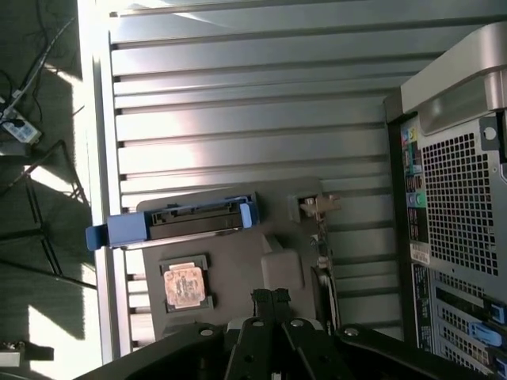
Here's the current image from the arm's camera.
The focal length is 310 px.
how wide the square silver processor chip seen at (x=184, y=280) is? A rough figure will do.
0.04 m.

